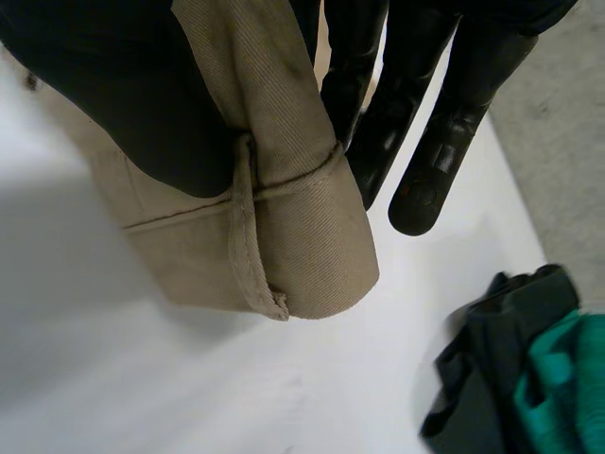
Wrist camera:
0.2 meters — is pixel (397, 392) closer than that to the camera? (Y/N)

N

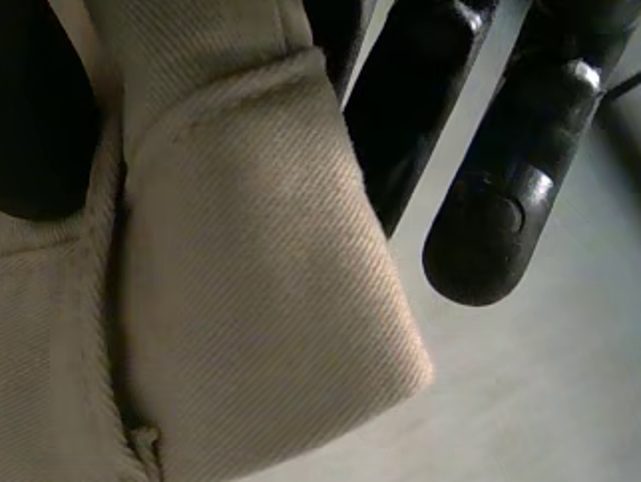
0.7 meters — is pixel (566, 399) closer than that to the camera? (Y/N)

N

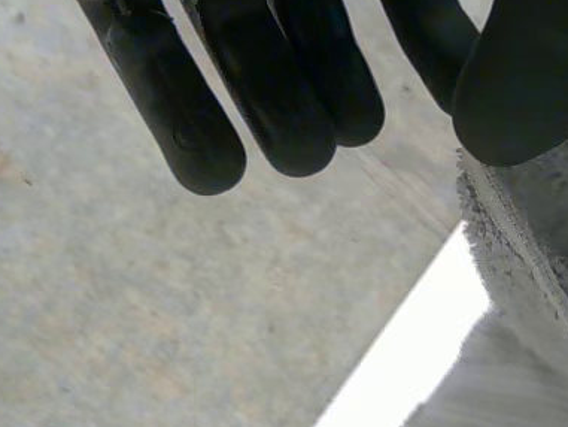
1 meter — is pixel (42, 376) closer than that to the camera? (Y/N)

Y

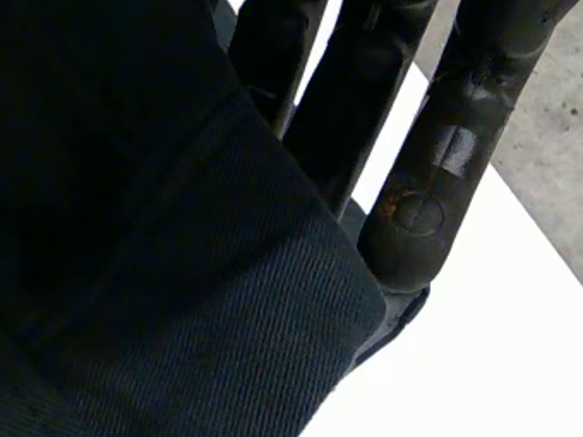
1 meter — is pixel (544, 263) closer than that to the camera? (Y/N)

Y

